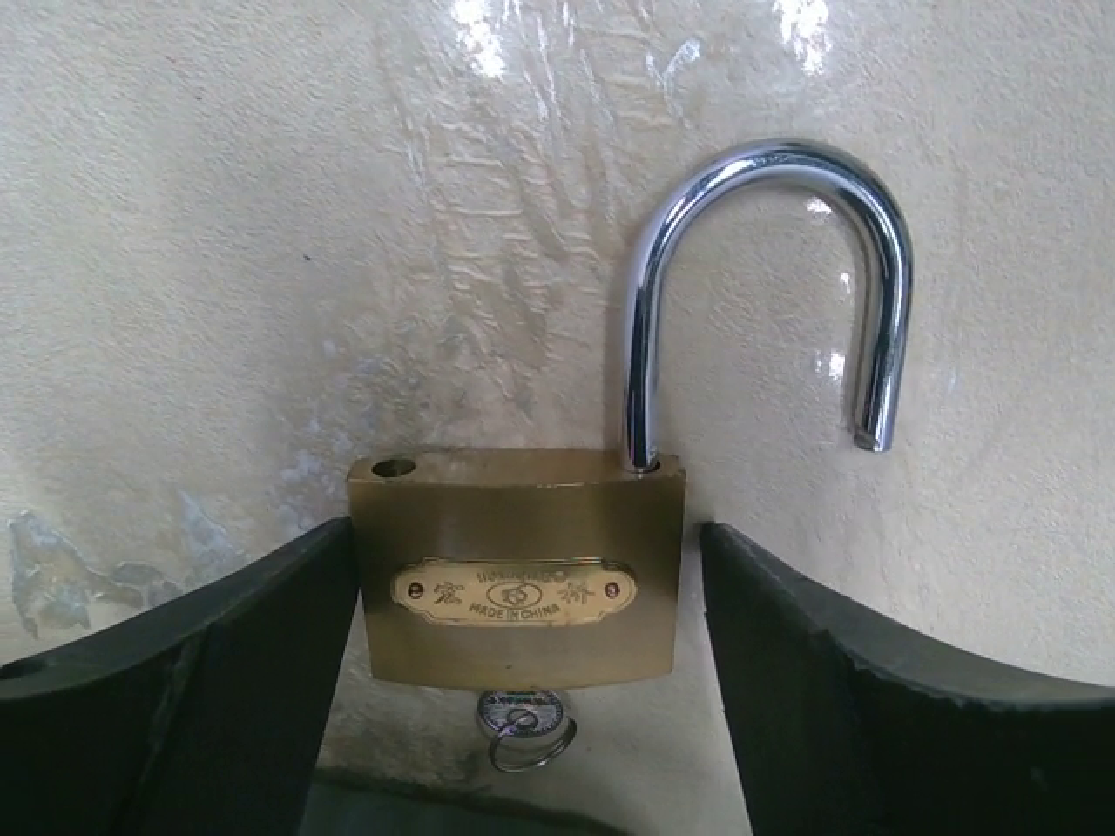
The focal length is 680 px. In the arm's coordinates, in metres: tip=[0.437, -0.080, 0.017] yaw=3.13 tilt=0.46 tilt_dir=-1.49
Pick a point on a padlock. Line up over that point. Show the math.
Padlock: at (520, 566)
Spot straight below the gripper: (531, 535)
Error right in the picture ≈ -0.001 m
Error up in the picture ≈ 0.001 m
Picture right, in the arm's axes = (cos(yaw), sin(yaw)) = (cos(3.13), sin(3.13)) = (-1.000, 0.012)
Picture up, in the arm's axes = (-sin(yaw), cos(yaw)) = (-0.012, -1.000)
Move = error right · picture right + error up · picture up = -0.001 · (-1.000, 0.012) + 0.001 · (-0.012, -1.000) = (0.001, -0.001) m
New position = tip + move = (0.437, -0.080) + (0.001, -0.001) = (0.438, -0.081) m
Distance to move = √(0.001² + (-0.001)²) = 0.001 m
Already lined up (within 0.02 m)? 0.001 < 0.02, so yes
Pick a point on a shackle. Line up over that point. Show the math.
Shackle: at (814, 166)
Spot straight below the gripper: (531, 535)
Error right in the picture ≈ 0.052 m
Error up in the picture ≈ 0.077 m
Picture right, in the arm's axes = (cos(yaw), sin(yaw)) = (cos(3.13), sin(3.13)) = (-1.000, 0.012)
Picture up, in the arm's axes = (-sin(yaw), cos(yaw)) = (-0.012, -1.000)
Move = error right · picture right + error up · picture up = 0.052 · (-1.000, 0.012) + 0.077 · (-0.012, -1.000) = (-0.053, -0.076) m
New position = tip + move = (0.437, -0.080) + (-0.053, -0.076) = (0.384, -0.156) m
Distance to move = √((-0.053)² + (-0.076)²) = 0.093 m
Already lined up (within 0.02 m)? 0.093 ≥ 0.02, so no
